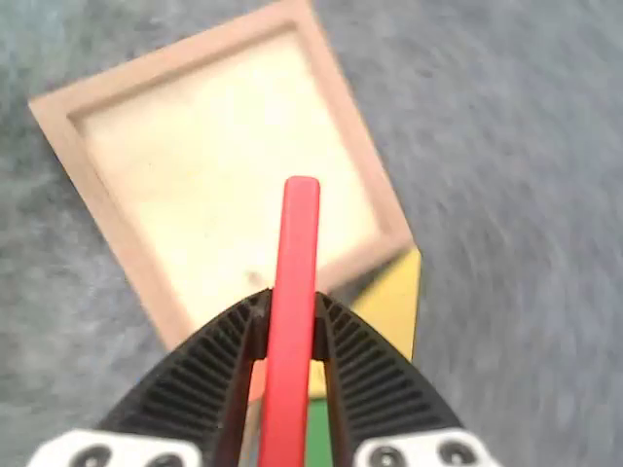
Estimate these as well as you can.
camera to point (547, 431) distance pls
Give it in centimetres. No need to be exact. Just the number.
26
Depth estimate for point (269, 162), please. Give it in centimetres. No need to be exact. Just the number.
20
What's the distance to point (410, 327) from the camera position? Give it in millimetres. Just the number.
219
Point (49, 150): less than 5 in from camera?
nope
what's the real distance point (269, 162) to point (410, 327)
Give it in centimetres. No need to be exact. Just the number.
11
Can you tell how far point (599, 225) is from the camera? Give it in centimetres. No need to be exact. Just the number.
25
